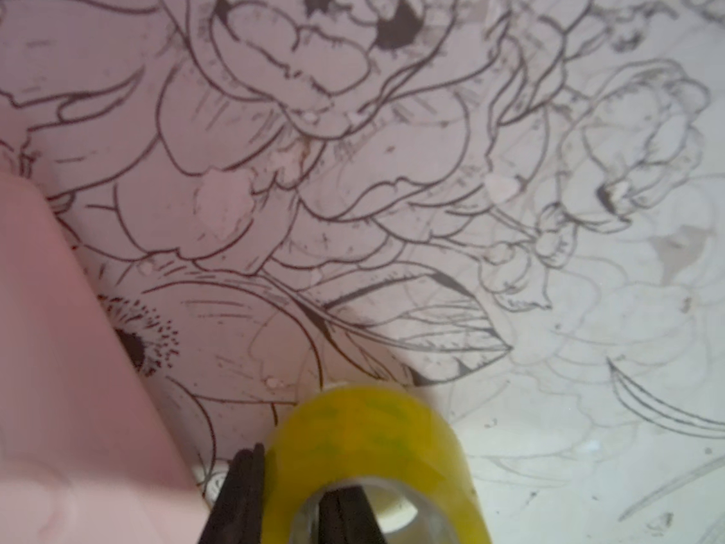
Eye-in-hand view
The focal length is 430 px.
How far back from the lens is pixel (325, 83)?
Looks like 7.6 cm.

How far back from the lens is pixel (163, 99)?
Looks like 7.1 cm.

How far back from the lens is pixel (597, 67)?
Looks like 8.6 cm.

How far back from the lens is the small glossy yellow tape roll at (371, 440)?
Looks like 8.6 cm.

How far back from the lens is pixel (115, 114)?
Looks like 7.0 cm.

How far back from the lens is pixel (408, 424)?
Looks like 9.1 cm.

